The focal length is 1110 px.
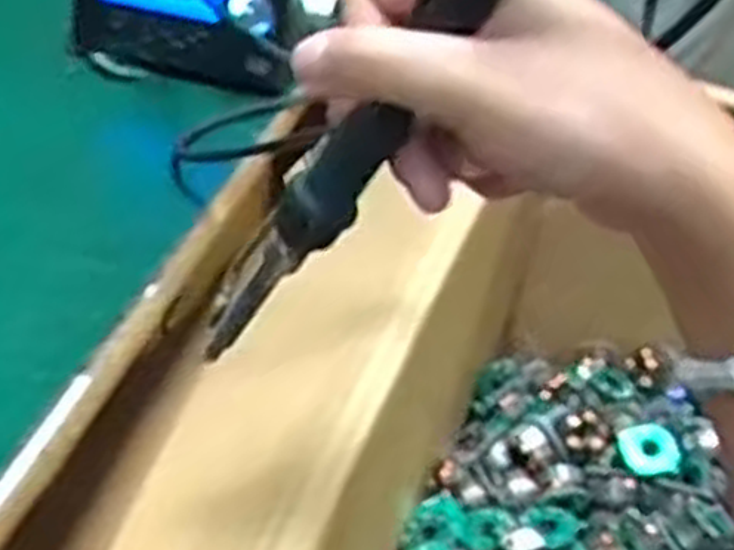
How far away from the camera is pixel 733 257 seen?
10.87 inches

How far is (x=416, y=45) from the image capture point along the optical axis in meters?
0.278

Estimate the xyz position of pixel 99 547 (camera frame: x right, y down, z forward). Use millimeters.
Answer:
(-104, 107, 429)

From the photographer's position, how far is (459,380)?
2.447ft

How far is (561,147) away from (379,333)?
20.2cm

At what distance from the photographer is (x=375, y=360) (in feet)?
1.476

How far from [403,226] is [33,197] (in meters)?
0.172

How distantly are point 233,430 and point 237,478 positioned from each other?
0.115 ft

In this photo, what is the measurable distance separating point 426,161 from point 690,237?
0.240 feet

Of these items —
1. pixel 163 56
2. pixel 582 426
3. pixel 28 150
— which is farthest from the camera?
pixel 582 426

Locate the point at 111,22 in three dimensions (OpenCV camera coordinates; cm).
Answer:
(-14.4, -14.2, 61.9)

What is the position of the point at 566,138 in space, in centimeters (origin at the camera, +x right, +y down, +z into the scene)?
(4.8, -3.3, 27.3)

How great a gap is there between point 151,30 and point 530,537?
13.56 inches

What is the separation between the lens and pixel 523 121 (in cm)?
27.6

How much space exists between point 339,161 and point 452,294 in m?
0.404

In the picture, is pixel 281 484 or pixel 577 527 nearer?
pixel 281 484

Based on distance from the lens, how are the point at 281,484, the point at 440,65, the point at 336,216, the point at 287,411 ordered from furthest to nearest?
the point at 287,411 → the point at 281,484 → the point at 336,216 → the point at 440,65

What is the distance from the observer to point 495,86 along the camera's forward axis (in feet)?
0.901

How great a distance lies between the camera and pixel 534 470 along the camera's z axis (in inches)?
26.27

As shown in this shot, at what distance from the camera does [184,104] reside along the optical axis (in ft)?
1.942

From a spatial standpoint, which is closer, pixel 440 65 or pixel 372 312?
pixel 440 65

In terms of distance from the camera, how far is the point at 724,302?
0.285 metres

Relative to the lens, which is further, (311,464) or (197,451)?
(197,451)
